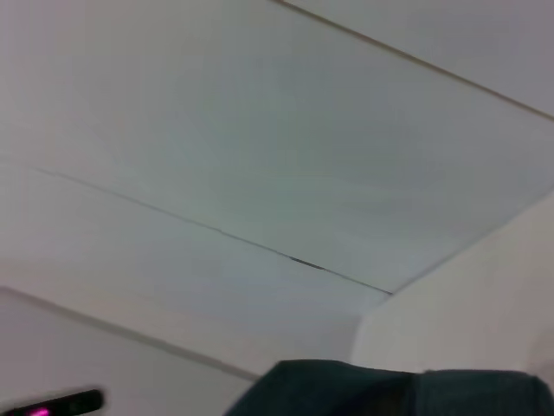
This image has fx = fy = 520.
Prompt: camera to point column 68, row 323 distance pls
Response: About 1348 millimetres.

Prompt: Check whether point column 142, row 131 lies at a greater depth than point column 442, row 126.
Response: Yes.

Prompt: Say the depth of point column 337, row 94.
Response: About 432 millimetres.

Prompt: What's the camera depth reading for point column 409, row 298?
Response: About 662 millimetres.

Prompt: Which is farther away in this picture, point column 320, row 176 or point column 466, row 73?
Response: Point column 320, row 176.

